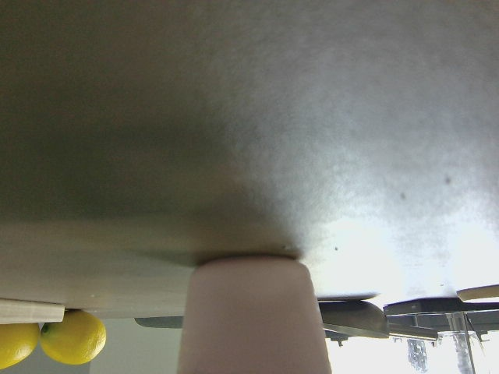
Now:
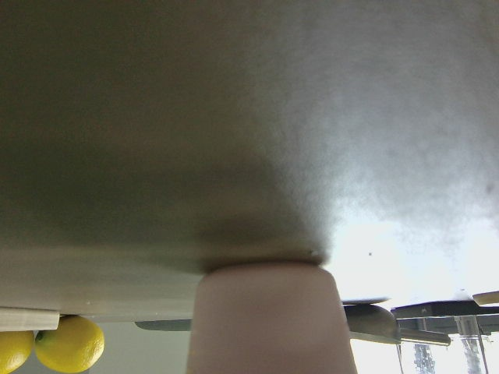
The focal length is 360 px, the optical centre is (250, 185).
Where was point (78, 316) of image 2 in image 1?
[82, 311]
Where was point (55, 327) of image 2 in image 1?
[60, 320]
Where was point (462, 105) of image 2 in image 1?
[348, 143]
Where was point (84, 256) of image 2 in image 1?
[92, 249]
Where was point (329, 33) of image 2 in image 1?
[247, 108]
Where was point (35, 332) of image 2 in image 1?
[41, 324]
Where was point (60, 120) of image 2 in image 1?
[85, 153]
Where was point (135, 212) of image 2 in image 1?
[134, 212]
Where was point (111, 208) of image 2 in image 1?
[116, 209]
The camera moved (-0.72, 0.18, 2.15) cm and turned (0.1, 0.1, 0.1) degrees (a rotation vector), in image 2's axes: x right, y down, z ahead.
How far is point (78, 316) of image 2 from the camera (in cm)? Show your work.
In image 1: (82, 311)
Lens distortion: small
Without the rotation = (82, 311) rotated by (-0.1, -0.1, -0.1) degrees = (81, 312)
Disparity in y = 312 - 316 = -4 px, too small to triangulate
Depth by eye ≈ 44.8 cm
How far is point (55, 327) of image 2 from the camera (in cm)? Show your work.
In image 1: (60, 320)
Lens distortion: small
Without the rotation = (60, 320) rotated by (-0.1, -0.1, -0.1) degrees = (59, 321)
Disparity in y = 321 - 327 = -6 px, too small to triangulate
Depth by eye ≈ 34.3 cm
